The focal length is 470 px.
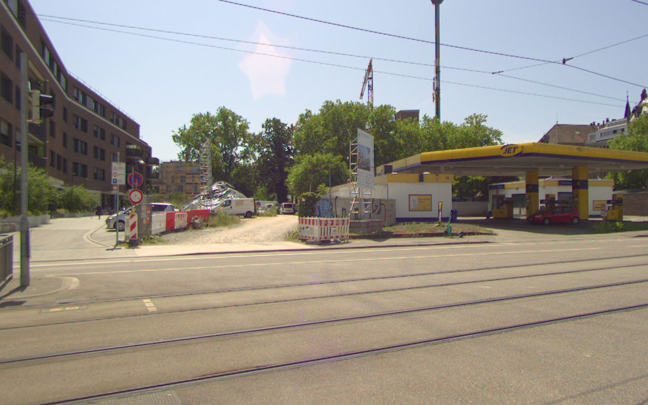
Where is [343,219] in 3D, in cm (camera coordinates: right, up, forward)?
(86, -75, 2171)

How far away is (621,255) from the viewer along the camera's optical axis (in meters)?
14.6

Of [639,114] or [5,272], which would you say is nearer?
[5,272]

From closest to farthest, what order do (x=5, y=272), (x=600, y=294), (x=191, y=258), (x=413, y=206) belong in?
(x=600, y=294) < (x=5, y=272) < (x=191, y=258) < (x=413, y=206)

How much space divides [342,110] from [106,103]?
36952 mm

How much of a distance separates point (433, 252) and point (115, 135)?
73.4m

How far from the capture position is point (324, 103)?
3127 inches

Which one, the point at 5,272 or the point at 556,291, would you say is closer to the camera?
the point at 556,291

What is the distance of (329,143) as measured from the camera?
7360cm

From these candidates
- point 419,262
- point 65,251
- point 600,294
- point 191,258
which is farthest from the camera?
point 65,251

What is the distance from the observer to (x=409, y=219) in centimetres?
3174

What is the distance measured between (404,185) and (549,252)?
69.1ft

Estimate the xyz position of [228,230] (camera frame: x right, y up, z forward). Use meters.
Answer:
(-5.16, -1.43, 25.11)

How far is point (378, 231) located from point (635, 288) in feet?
50.1

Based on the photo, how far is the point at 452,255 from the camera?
568 inches

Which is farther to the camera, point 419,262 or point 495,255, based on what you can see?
point 495,255

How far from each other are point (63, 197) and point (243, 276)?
4527 centimetres

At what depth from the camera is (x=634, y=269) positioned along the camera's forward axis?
449 inches

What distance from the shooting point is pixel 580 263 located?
12.7 m

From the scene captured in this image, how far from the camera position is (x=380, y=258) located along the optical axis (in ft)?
44.5

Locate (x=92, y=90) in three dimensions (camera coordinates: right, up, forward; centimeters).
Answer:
(-3277, 1520, 6461)

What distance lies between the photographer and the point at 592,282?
9455 millimetres

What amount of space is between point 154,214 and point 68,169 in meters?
39.9
